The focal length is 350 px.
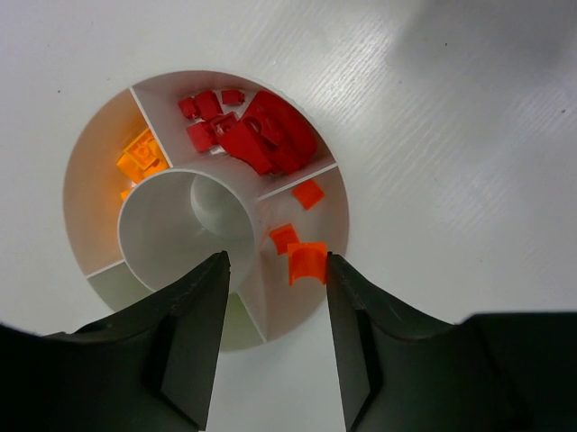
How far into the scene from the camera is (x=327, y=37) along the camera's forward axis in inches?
9.29

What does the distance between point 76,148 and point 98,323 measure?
0.127m

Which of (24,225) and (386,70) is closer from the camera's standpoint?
(386,70)

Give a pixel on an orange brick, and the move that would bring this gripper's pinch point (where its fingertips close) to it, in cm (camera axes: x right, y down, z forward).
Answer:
(306,261), offset (1.3, 0.1, 0.5)

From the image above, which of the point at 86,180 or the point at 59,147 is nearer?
the point at 86,180

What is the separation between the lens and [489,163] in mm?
251

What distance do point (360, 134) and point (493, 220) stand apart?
11.9 cm

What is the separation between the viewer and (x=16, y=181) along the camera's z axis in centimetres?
27.3

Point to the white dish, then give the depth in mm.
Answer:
(86, 225), 194 mm

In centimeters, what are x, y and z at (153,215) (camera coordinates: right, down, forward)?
(-6.7, 0.0, 17.0)

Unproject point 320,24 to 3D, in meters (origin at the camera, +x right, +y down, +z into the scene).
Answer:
(0.019, -0.128, 0.234)

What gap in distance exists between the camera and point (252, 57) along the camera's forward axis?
0.242 meters

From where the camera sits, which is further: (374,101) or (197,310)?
(374,101)

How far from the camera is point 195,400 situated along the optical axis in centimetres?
10.0

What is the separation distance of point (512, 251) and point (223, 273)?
9.13 inches

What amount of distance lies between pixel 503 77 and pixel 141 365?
27.1cm

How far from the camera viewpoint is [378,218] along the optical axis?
0.868 feet

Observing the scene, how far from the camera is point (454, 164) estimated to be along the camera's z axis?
0.827ft

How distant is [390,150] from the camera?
252 millimetres
